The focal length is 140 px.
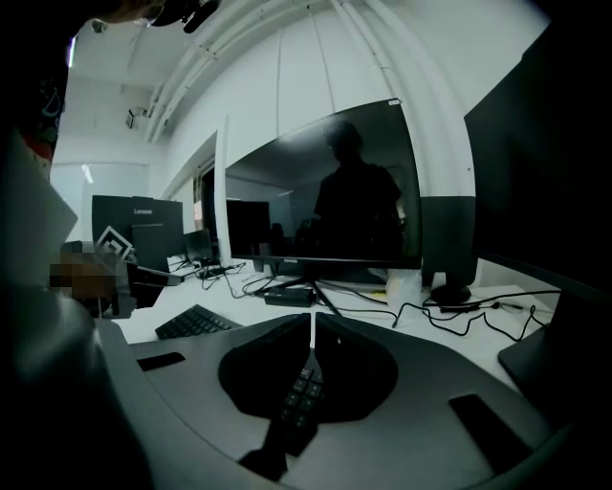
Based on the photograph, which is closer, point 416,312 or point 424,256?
point 416,312

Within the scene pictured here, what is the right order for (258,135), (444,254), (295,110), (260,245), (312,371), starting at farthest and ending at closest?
(258,135) → (295,110) → (260,245) → (444,254) → (312,371)

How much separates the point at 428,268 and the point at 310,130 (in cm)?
47.1

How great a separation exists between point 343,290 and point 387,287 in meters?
0.129

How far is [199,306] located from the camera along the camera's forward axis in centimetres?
30.8

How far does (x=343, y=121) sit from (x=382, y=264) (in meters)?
0.331

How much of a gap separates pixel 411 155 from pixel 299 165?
25.3 cm

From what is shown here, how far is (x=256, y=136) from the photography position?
2.271 ft

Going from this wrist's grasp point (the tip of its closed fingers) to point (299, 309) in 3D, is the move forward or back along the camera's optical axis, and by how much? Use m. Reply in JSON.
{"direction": "forward", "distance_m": 0.232}

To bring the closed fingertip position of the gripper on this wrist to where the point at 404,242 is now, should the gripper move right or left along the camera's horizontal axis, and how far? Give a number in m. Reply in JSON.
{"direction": "right", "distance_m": 0.187}

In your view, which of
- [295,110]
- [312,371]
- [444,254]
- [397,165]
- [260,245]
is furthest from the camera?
[295,110]

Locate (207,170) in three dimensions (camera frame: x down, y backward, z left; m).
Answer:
(-0.814, -1.294, 1.162)

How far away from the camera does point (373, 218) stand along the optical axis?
0.903 feet

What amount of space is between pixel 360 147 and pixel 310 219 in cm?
19.6

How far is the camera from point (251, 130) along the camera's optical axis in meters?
0.703

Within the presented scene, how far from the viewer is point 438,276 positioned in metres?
0.307

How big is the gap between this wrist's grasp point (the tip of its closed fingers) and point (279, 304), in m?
0.286

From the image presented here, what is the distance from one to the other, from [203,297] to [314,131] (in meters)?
0.614

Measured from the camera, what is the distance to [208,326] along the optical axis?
235mm

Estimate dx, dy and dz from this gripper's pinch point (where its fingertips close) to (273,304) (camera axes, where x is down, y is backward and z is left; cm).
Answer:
(11.1, -26.0, 9.8)

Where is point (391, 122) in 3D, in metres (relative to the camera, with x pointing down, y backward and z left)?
(-0.248, -0.221, -0.163)

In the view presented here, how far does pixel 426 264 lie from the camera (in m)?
0.323

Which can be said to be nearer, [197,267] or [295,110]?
[295,110]

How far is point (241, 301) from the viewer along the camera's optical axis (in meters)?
0.389

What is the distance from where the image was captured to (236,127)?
76.3 cm

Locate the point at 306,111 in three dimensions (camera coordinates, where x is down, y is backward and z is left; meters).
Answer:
(-0.634, -0.546, 0.026)

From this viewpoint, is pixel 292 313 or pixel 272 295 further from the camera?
pixel 272 295
